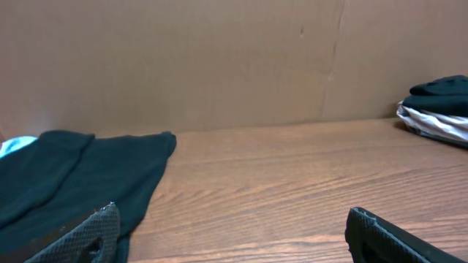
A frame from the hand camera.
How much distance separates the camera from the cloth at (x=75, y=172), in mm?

The camera sees the cloth at (x=75, y=172) at a depth of 429 millimetres.

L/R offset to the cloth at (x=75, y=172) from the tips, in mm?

The side offset from the fingertips to the cloth at (x=75, y=172) works out to 291 millimetres left.

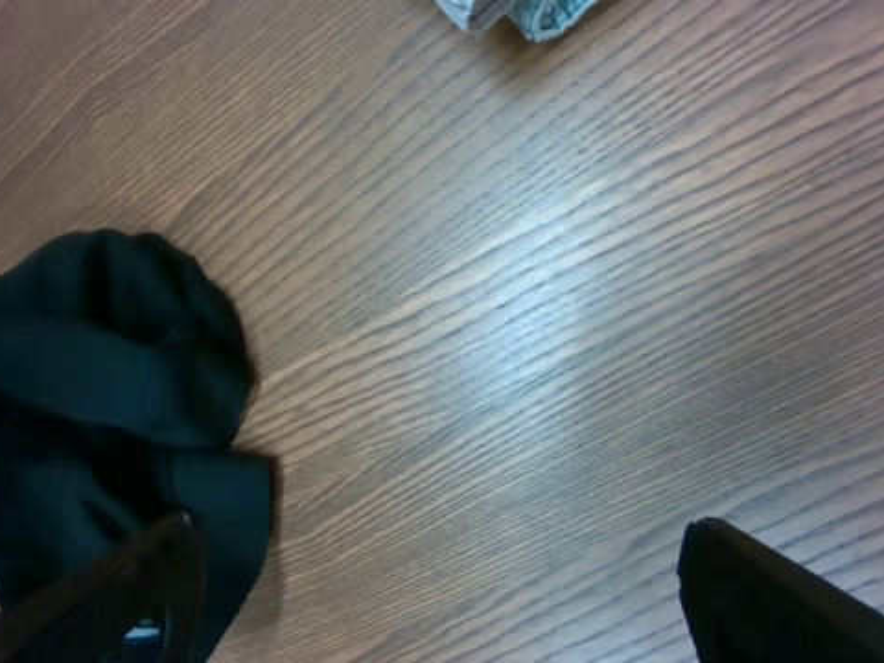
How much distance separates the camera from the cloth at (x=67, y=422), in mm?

The camera sees the cloth at (x=67, y=422) at a depth of 322 millimetres.

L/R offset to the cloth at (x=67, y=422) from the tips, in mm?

The side offset from the fingertips to the cloth at (x=67, y=422) works out to 204 millimetres left.

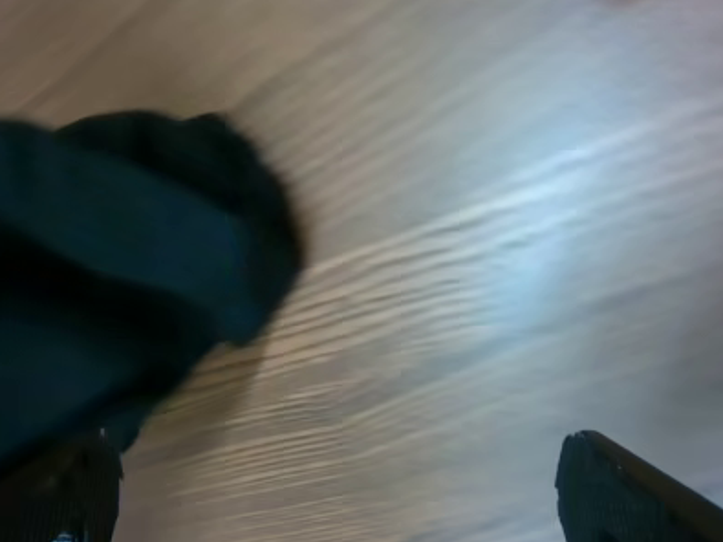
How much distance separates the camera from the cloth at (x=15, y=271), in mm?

The camera sees the cloth at (x=15, y=271) at a depth of 305 millimetres.

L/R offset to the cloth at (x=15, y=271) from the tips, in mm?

The side offset from the fingertips to the cloth at (x=15, y=271) works out to 167 millimetres left.

